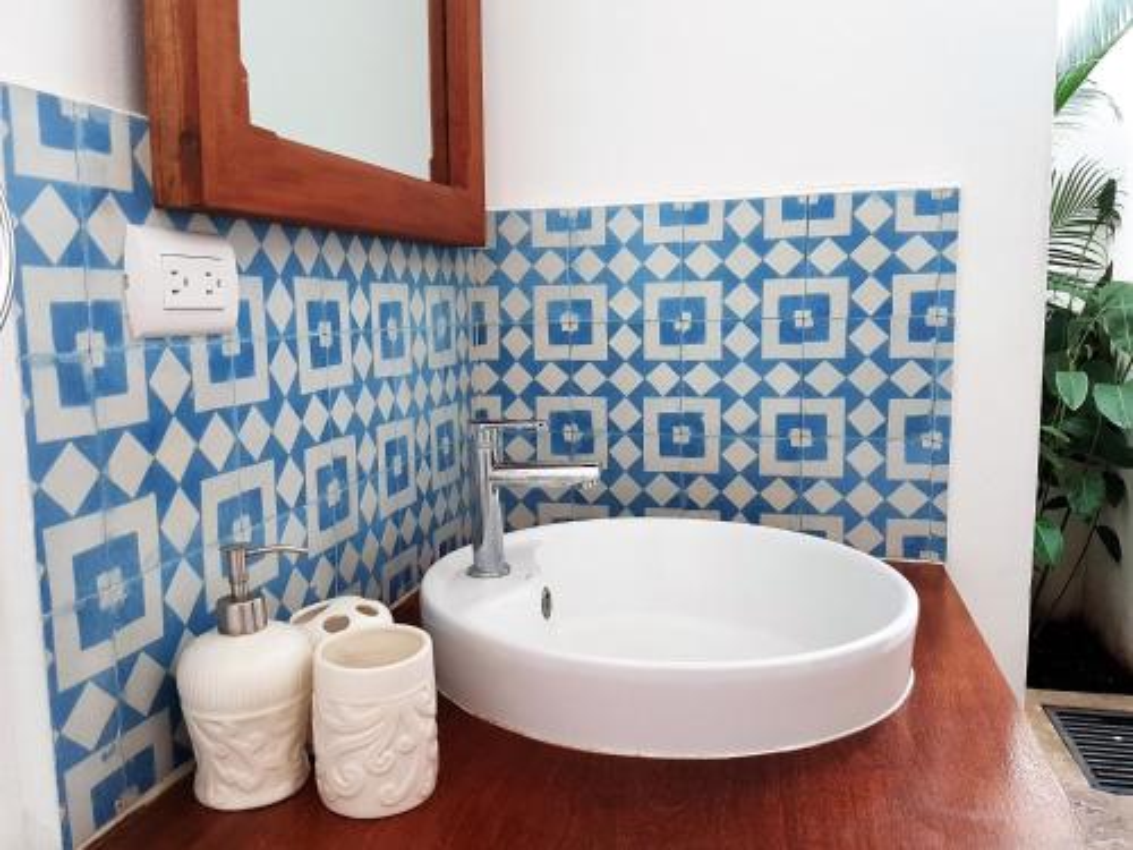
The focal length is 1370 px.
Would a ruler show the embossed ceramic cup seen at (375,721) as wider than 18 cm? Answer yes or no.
No

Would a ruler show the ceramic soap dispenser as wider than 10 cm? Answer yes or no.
No

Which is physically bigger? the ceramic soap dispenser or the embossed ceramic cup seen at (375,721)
The ceramic soap dispenser

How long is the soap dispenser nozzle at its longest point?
6.2 cm

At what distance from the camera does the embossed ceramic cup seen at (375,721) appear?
90.8 cm

